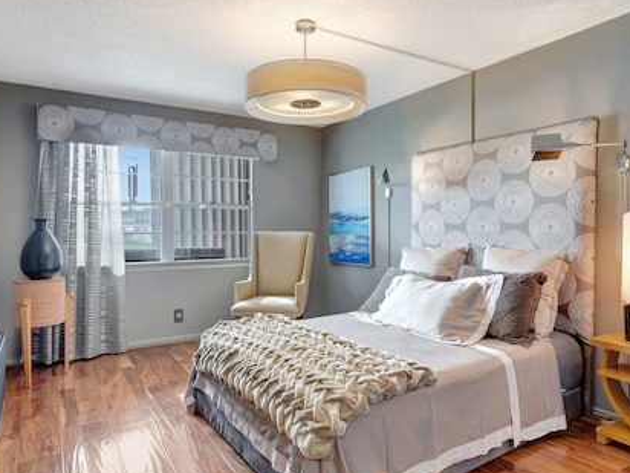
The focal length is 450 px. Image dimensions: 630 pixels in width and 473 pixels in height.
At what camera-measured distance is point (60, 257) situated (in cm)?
353

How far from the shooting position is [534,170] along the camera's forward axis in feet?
9.90

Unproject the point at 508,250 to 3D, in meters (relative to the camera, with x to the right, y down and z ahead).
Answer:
(1.31, 0.09, 3.01)

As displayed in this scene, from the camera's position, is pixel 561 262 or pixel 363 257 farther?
pixel 363 257

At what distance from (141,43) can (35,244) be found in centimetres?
172

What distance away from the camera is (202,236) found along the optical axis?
15.8ft

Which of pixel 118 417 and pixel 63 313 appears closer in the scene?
pixel 118 417

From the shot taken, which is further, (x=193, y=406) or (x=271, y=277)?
(x=271, y=277)

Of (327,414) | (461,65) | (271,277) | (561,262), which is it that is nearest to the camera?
(327,414)

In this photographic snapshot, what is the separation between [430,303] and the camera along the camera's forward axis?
9.05ft

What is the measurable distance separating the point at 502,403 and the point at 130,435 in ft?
6.62

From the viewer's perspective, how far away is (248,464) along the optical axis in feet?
7.23

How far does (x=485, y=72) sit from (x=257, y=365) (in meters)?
2.74

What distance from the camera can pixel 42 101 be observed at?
12.9 ft

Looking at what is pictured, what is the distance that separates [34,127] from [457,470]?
4.11 meters

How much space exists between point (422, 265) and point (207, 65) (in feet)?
7.30

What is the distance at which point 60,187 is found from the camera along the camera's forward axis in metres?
3.93

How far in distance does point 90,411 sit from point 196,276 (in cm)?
192

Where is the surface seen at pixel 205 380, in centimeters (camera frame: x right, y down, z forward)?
(-66, 86, 270)

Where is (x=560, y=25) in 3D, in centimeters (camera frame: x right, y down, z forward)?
(151, -130, 272)

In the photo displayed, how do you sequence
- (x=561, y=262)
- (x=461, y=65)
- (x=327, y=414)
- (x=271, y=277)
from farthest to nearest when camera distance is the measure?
1. (x=271, y=277)
2. (x=461, y=65)
3. (x=561, y=262)
4. (x=327, y=414)

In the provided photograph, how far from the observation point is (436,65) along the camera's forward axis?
11.0 ft

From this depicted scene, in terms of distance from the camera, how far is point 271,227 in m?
5.07
